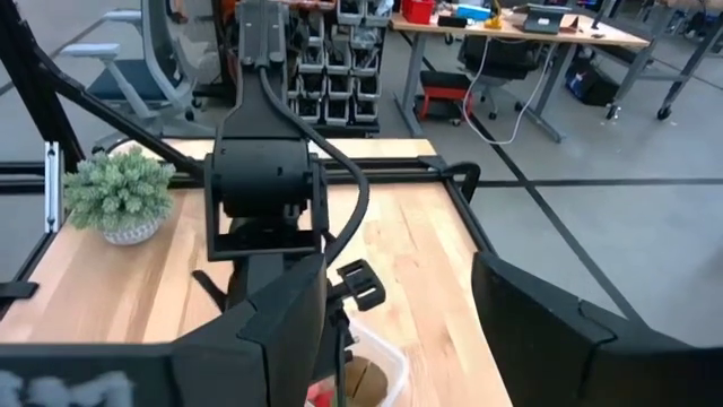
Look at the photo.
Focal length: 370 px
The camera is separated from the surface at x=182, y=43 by 2318 mm.
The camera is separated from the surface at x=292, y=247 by 250 mm.
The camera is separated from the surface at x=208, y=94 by 2679 mm.
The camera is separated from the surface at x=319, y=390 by 429 mm.
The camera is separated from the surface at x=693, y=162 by 2815 mm.
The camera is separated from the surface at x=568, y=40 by 2328 mm.
